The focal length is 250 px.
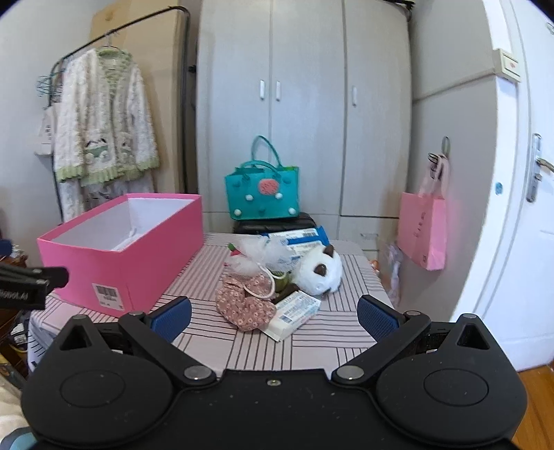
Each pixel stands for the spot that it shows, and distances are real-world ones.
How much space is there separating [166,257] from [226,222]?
0.912 meters

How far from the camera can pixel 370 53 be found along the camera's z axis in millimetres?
941

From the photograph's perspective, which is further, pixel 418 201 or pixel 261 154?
pixel 261 154

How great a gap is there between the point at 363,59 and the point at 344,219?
2.710 feet

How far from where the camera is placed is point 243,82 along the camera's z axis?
1024 millimetres

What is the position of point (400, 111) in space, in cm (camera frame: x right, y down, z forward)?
(62.3, -63.9, 104.6)

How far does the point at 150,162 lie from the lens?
113.3 centimetres

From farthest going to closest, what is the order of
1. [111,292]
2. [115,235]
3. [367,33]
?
[367,33] → [115,235] → [111,292]

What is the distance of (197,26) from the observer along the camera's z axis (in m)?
1.021

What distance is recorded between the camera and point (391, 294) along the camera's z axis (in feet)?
3.983

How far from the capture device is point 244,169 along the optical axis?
114.7 centimetres

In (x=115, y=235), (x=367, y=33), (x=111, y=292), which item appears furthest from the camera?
(x=367, y=33)

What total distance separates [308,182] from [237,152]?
0.363m

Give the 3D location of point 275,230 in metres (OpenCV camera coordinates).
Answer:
(0.010, -0.045, 1.043)

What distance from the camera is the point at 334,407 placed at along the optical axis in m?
0.044

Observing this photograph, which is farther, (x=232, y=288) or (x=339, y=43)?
(x=339, y=43)

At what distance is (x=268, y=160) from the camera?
45.68 inches

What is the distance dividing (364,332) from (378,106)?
1.132 m

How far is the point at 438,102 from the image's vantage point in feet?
2.654

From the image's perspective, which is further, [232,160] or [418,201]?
[232,160]

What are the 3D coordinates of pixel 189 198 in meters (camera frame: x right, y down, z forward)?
(-0.177, -0.091, 0.520)

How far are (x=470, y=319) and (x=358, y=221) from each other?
4.126 ft

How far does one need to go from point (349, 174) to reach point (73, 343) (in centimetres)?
125.0
